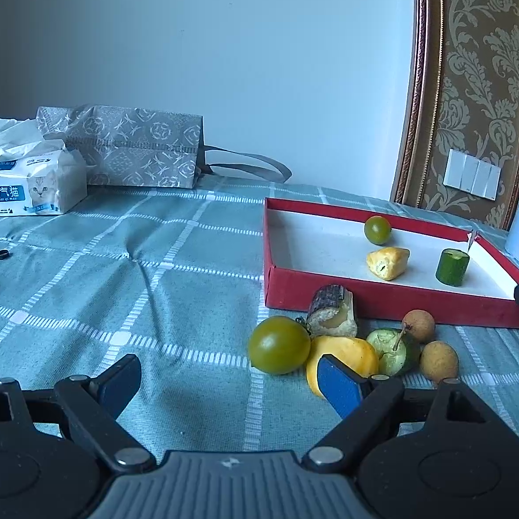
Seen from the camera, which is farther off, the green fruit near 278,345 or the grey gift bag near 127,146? the grey gift bag
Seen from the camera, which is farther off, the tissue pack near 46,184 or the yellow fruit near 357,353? the tissue pack
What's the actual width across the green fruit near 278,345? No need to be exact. 3 centimetres
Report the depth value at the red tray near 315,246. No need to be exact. 35 centimetres
